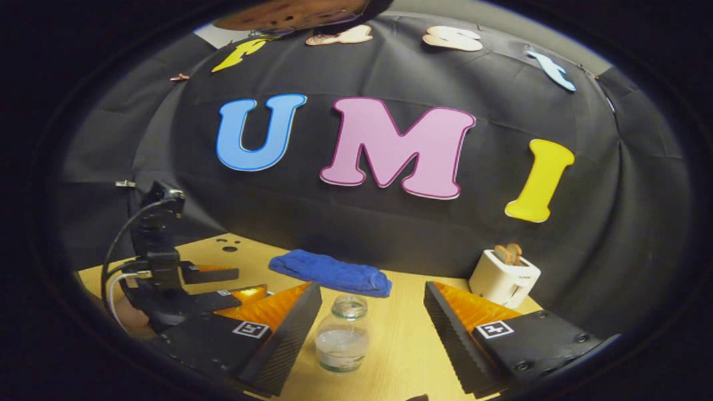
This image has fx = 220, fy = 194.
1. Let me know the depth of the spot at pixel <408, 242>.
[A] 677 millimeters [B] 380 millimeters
A
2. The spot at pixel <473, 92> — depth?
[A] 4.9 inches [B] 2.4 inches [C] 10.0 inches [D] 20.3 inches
D
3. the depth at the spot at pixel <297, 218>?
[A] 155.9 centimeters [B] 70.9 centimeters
B
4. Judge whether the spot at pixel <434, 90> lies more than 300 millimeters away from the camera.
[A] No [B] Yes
B
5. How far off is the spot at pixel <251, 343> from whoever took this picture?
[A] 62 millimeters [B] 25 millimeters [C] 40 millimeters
A
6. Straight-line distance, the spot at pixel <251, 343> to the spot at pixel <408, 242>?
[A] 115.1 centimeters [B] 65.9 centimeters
B
